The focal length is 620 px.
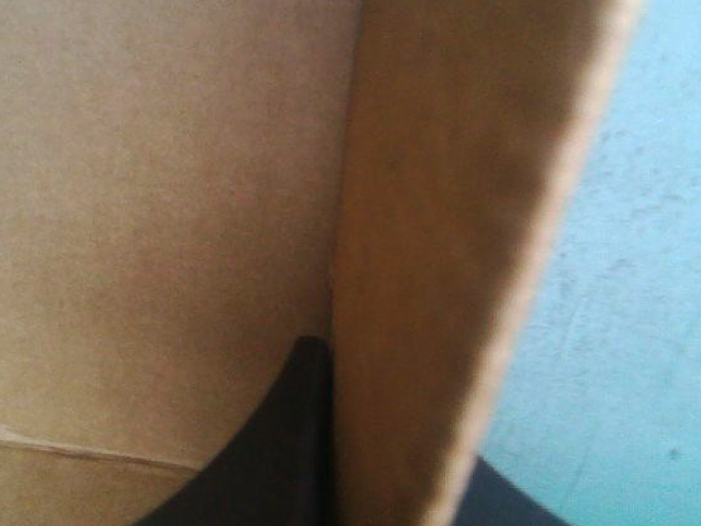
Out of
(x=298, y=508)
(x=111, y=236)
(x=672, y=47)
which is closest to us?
(x=298, y=508)

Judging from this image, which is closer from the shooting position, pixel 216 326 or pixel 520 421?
pixel 216 326

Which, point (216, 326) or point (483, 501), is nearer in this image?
point (483, 501)

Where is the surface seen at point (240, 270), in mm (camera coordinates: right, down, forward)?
(-25, 2, 141)

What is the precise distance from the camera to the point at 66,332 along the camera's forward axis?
0.143m

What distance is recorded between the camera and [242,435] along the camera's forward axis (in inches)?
3.37

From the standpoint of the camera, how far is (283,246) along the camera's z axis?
0.457ft

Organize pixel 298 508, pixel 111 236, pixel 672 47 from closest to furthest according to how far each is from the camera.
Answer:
1. pixel 298 508
2. pixel 111 236
3. pixel 672 47

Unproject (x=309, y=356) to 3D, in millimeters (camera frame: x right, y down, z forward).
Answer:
(-7, 16, 110)

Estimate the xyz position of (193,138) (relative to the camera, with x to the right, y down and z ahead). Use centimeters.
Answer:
(-3.3, -2.7, 13.1)

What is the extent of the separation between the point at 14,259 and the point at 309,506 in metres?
0.100

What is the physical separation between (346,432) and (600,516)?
193 mm

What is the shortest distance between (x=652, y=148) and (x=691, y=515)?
0.459ft

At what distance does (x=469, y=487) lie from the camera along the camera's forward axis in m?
0.074

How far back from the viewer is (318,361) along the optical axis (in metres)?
0.109

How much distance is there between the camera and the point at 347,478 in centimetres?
8.9

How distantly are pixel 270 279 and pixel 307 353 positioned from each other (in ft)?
0.111

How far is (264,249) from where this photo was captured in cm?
13.9

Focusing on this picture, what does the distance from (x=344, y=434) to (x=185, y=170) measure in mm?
68

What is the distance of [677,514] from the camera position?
24.8 centimetres

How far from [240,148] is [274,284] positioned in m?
0.032

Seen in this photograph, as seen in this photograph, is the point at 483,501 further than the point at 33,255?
No

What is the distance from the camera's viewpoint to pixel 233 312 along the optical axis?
143 millimetres
